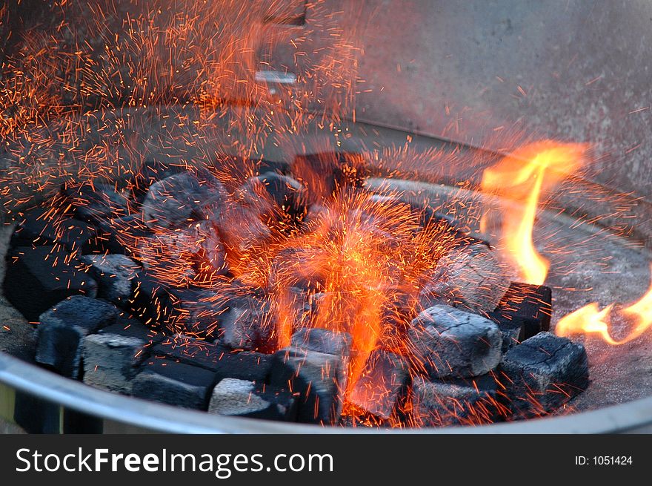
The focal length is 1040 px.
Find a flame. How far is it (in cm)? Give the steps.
Location: (527, 196)
Edges: (519, 278), (541, 142)
Apparent size = √((541 - 519)² + (278 - 142)²) = 138 px
True size ≈ 8.0 cm
Depth = focal length × true size / apparent size = 1040 × 8.0 / 138 = 60.3 cm
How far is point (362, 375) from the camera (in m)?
0.42
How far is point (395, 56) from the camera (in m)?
0.64
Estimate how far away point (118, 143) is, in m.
0.59
